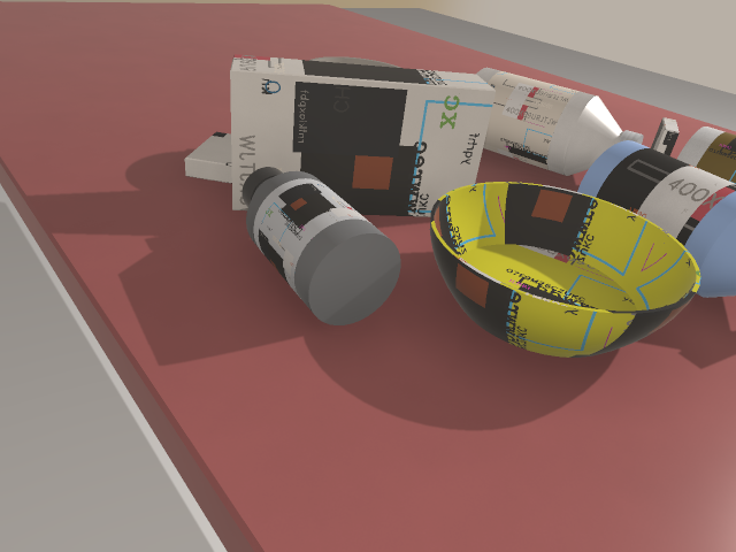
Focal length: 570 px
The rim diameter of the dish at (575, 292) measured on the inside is 134 mm.
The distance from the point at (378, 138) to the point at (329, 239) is 128 mm.
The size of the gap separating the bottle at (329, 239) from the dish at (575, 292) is 20 mm.
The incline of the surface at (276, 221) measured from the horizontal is 58°.
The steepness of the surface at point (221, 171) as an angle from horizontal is 90°.
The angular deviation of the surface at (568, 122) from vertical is 29°.
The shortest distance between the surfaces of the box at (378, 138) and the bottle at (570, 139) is 91 mm.
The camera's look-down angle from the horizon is 32°.
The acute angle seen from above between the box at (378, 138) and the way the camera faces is 78°.
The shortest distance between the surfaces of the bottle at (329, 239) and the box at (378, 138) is 16 mm.
